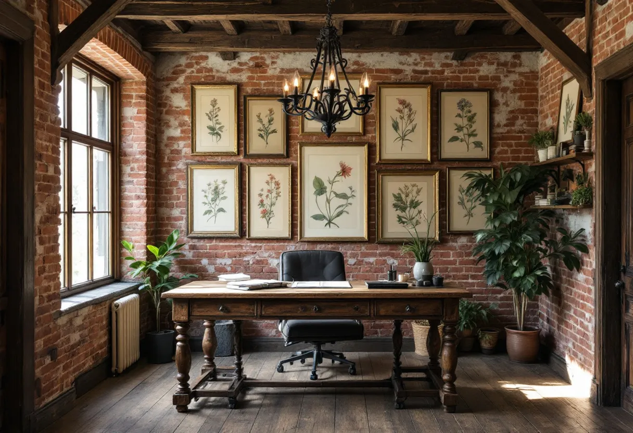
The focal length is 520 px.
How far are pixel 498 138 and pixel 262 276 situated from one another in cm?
293

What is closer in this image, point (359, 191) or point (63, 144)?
point (63, 144)

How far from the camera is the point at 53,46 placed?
12.0 feet

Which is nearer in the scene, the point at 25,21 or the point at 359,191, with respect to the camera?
the point at 25,21

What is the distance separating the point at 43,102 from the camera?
3553 mm

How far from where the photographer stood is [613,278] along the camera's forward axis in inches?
157

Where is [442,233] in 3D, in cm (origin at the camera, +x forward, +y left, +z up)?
(556, -134, -18)

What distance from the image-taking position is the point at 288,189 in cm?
557

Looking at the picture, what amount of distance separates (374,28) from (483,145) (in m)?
1.68

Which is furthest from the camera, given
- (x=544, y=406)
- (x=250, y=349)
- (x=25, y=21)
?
(x=250, y=349)

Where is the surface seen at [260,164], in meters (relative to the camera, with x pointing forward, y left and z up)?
(5.58, 0.60, 0.56)

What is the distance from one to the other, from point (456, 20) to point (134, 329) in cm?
423

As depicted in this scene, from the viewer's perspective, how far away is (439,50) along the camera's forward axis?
17.5 feet

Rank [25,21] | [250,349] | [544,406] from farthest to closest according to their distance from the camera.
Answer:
[250,349] → [544,406] → [25,21]

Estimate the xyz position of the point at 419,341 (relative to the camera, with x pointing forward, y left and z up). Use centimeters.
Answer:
(532, -105, -127)

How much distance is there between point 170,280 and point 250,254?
88 cm

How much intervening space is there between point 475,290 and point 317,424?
2.69 metres

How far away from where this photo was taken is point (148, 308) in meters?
5.52

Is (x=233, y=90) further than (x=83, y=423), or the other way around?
(x=233, y=90)

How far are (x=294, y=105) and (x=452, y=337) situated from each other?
6.60 ft

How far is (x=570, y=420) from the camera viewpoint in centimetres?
363

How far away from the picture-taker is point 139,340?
204 inches

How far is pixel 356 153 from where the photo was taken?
556 cm
